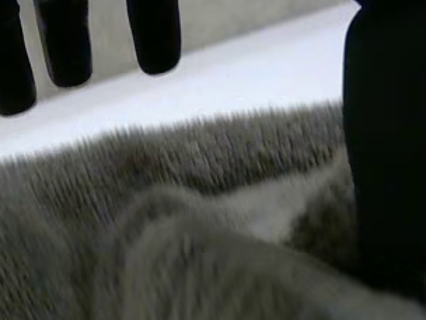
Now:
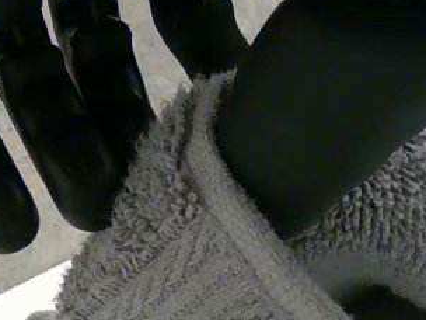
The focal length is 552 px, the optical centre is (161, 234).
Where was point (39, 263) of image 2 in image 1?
out of view
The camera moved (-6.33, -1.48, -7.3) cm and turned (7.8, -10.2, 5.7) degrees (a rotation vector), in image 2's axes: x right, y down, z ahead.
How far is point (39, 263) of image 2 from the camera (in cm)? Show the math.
In image 1: out of view, so can't triangulate
Depth by eye ≈ 71.2 cm
